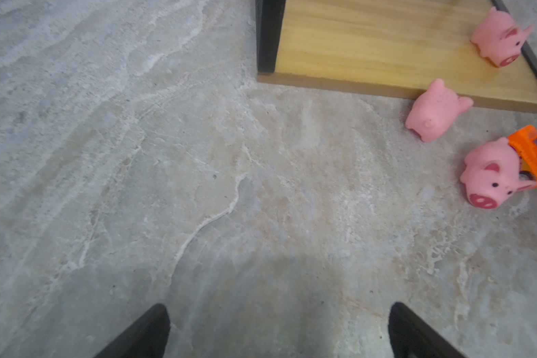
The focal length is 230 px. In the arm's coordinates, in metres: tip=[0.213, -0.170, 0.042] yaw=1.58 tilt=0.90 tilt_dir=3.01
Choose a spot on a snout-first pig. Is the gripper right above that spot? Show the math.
Snout-first pig: pixel (491, 181)
Where the gripper would land: (266, 311)
Offset right in the image ≈ 0.152 m
Offset up in the image ≈ 0.073 m
Image right, in the arm's axes = (cos(yaw), sin(yaw)) = (cos(1.58), sin(1.58)) = (-0.009, 1.000)
Image up, in the arm's axes = (-sin(yaw), cos(yaw)) = (-1.000, -0.009)
Move = offset right × image right + offset up × image up = 0.152 × (-0.009, 1.000) + 0.073 × (-1.000, -0.009) = (-0.074, 0.151) m
Goal = tip + move = (0.213, -0.170) + (-0.074, 0.151) = (0.139, -0.019) m
Distance to move = √((-0.074)² + 0.151²) = 0.168 m
Lined up (within 0.02 m)? 0.168 ≥ 0.02, so no
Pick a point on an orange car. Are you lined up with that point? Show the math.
Orange car: pixel (534, 145)
Where the gripper would land: (266, 311)
Offset right in the image ≈ 0.203 m
Offset up in the image ≈ 0.102 m
Image right, in the arm's axes = (cos(yaw), sin(yaw)) = (cos(1.58), sin(1.58)) = (-0.009, 1.000)
Image up, in the arm's axes = (-sin(yaw), cos(yaw)) = (-1.000, -0.009)
Move = offset right × image right + offset up × image up = 0.203 × (-0.009, 1.000) + 0.102 × (-1.000, -0.009) = (-0.104, 0.202) m
Goal = tip + move = (0.213, -0.170) + (-0.104, 0.202) = (0.109, 0.032) m
Distance to move = √((-0.104)² + 0.202²) = 0.227 m
Lined up (within 0.02 m)? 0.227 ≥ 0.02, so no
